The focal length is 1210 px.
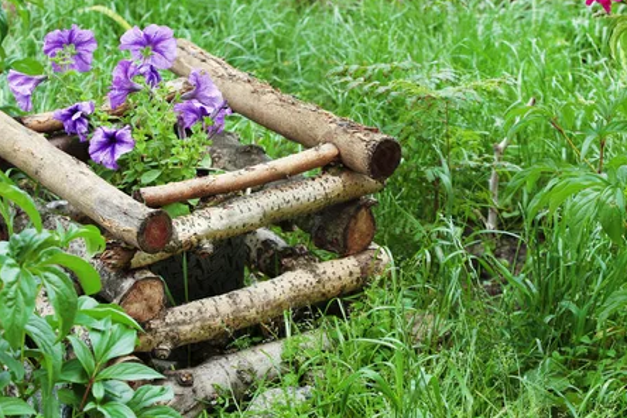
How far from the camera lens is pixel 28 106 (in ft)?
14.1

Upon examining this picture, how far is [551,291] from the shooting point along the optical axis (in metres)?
3.86

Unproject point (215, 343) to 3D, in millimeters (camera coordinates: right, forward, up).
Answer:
(-316, 3895, -434)

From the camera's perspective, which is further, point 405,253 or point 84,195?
point 405,253

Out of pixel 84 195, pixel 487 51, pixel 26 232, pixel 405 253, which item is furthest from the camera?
pixel 487 51

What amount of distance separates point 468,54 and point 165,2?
1.68 metres

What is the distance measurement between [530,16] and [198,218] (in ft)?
10.4

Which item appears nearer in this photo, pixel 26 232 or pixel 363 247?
pixel 26 232

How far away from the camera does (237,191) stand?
3941 mm

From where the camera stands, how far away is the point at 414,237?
4.35 meters

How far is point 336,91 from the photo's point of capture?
535cm

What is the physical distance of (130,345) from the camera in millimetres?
2693

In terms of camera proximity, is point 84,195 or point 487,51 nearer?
point 84,195

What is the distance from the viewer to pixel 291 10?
6.29 meters

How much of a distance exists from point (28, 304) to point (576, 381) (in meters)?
2.00

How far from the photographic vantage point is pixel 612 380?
3.55 m

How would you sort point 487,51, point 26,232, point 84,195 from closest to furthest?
point 26,232 < point 84,195 < point 487,51

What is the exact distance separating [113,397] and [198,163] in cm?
135

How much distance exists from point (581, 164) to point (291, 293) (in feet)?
3.25

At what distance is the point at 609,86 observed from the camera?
5.37 metres

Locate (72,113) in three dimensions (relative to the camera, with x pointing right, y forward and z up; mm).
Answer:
(-798, 4027, 316)

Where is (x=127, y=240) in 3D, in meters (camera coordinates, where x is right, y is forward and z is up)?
(-0.52, 3.43, -0.09)

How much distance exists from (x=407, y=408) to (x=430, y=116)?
5.24 ft
